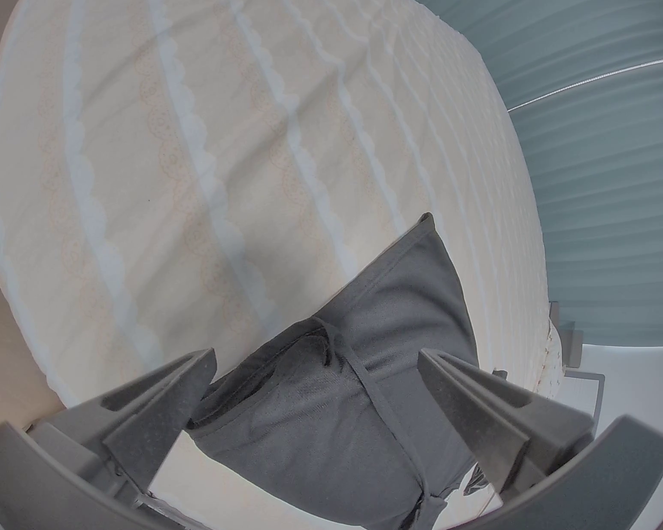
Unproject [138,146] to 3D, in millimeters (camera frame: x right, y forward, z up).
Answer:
(-118, 95, 71)

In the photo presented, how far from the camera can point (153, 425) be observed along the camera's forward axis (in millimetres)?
47

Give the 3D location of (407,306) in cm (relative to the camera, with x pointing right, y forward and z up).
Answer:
(7.4, 21.4, -4.1)

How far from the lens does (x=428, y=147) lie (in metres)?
0.26

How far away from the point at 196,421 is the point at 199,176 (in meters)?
0.16

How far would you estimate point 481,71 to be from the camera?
1.904 feet

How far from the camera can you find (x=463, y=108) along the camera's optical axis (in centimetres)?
36.7

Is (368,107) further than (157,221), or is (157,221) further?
(368,107)

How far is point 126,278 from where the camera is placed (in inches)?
3.80

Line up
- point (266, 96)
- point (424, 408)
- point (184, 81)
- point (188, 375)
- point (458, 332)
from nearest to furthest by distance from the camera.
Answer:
point (188, 375) → point (184, 81) → point (266, 96) → point (424, 408) → point (458, 332)

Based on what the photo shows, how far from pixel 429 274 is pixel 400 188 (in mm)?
96

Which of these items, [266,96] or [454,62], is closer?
[266,96]

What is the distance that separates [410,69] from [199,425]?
1.598 ft

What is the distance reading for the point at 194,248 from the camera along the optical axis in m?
0.12

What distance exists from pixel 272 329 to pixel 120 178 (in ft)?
0.45

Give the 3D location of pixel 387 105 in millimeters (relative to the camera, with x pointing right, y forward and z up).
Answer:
(69, 220, 186)

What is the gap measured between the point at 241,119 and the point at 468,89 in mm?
614

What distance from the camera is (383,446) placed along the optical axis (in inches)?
7.81

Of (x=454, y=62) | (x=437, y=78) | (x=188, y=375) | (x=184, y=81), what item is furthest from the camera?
(x=454, y=62)

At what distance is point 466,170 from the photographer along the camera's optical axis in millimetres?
327

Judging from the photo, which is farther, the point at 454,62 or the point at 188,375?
the point at 454,62

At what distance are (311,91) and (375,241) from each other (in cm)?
14.8

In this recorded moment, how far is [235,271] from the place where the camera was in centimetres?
13.5
